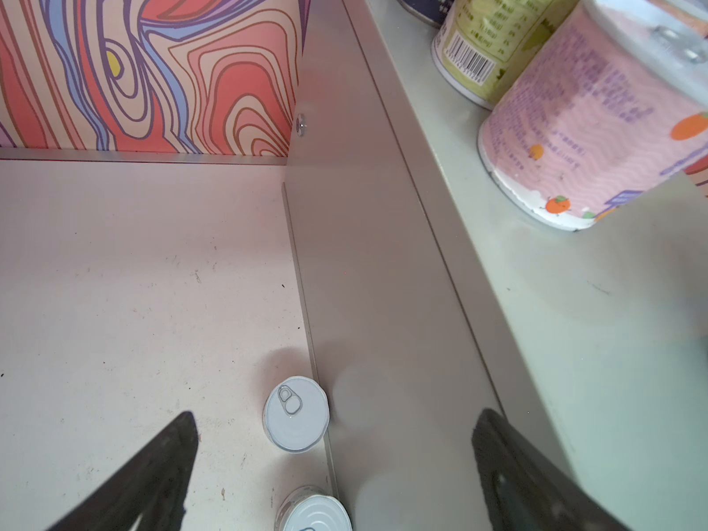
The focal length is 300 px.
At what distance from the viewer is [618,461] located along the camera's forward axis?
0.344 feet

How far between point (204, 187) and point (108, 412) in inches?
13.05

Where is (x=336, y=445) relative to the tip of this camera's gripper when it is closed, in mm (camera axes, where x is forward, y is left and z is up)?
(259, 15, -149)

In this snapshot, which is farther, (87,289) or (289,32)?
(289,32)

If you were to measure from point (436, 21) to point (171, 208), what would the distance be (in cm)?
44.0

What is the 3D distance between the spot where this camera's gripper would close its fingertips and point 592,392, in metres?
0.10

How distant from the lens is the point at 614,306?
0.456 ft

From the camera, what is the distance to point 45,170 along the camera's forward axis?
421 millimetres

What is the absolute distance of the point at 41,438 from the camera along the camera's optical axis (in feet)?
0.99

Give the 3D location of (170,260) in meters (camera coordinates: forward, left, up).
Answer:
(0.425, 0.275, 0.007)

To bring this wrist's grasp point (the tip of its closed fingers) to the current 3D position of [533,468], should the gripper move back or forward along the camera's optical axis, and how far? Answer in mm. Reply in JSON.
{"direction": "back", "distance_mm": 22}

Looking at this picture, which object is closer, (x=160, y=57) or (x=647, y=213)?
(x=647, y=213)

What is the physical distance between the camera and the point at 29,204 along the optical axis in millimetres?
394

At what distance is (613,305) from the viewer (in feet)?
0.46

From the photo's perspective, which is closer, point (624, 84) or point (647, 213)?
point (624, 84)

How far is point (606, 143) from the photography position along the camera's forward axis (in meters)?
0.12

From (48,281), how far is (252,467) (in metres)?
0.35

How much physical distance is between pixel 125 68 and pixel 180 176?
153 millimetres

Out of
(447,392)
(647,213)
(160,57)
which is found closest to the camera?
(447,392)

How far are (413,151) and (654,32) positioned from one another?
0.319 ft

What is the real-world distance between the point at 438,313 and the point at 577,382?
2.29 inches

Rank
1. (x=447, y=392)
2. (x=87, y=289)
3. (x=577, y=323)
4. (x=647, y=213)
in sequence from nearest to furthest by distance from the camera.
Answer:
1. (x=577, y=323)
2. (x=447, y=392)
3. (x=647, y=213)
4. (x=87, y=289)

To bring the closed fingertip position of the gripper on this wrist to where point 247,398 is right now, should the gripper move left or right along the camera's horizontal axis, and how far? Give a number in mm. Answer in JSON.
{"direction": "left", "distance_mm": 134}

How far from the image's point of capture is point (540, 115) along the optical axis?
0.431 feet

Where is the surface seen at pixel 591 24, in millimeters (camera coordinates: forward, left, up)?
(111, -85, 81)

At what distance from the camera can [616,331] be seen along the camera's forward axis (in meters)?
0.13

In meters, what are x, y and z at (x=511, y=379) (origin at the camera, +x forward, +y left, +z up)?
(0.117, -0.059, -0.040)
